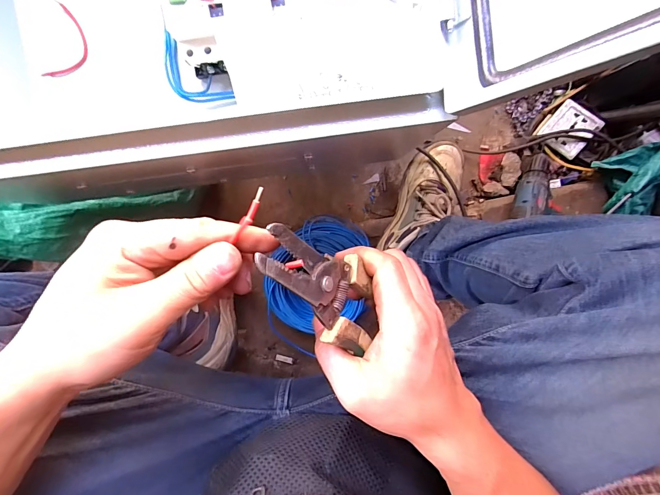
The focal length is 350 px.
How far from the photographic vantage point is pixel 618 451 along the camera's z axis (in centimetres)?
24.5

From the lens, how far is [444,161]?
0.611 metres

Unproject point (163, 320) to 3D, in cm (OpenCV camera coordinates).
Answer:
(-8.3, 3.7, 17.4)

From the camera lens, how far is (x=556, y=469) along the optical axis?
0.272 meters

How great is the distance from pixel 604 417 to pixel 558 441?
4.1cm

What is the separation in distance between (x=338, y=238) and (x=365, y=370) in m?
0.424

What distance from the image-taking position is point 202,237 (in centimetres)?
18.4

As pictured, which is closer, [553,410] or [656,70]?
[553,410]

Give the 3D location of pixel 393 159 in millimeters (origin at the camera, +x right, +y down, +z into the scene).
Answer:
(135, -189, 739)

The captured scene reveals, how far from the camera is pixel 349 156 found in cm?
72.9

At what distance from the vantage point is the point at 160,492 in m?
0.290

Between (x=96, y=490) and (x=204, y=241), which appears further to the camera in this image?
(x=96, y=490)

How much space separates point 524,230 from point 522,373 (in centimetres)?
18.6

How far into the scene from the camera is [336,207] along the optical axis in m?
0.738

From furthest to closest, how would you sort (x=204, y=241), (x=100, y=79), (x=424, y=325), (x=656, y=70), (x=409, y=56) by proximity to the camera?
(x=656, y=70) > (x=100, y=79) > (x=409, y=56) > (x=424, y=325) > (x=204, y=241)

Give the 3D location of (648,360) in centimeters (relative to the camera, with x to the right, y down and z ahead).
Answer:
(20.0, 7.1, 21.7)

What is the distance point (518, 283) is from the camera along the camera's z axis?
333mm

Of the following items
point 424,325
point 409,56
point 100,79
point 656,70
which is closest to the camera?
point 424,325

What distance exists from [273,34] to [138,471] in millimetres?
391

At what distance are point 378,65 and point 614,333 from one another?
0.274 metres

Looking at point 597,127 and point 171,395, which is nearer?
point 171,395

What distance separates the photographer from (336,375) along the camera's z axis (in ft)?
0.724

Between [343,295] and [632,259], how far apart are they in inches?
7.87
